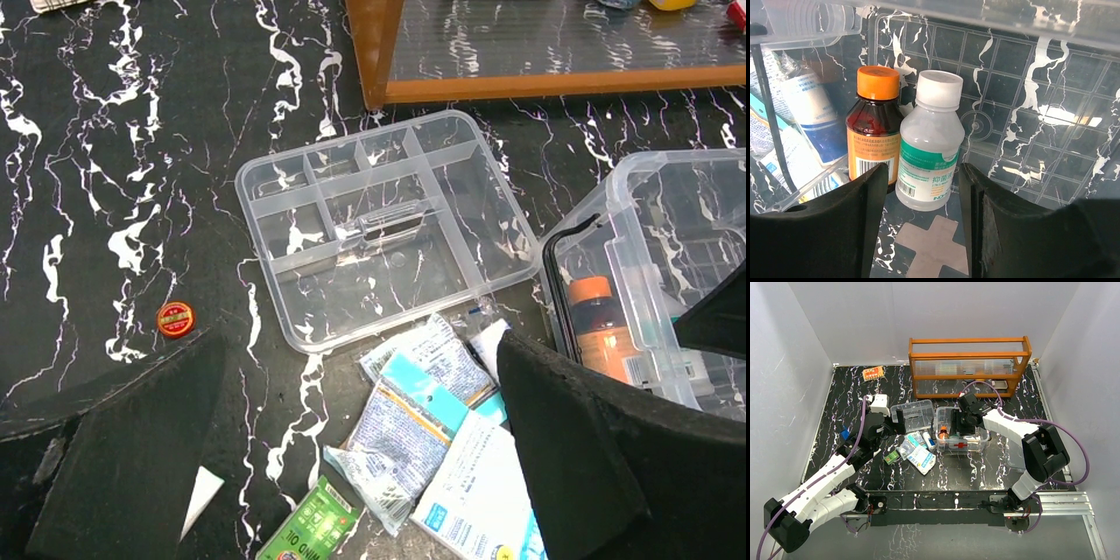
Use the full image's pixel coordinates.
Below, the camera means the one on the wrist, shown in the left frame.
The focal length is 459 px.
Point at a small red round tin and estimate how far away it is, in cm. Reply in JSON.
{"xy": [175, 317], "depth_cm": 32.2}
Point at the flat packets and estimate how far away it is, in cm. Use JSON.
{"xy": [408, 420], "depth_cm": 30.6}
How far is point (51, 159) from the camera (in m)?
0.357
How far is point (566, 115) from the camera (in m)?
0.424
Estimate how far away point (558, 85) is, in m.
0.405
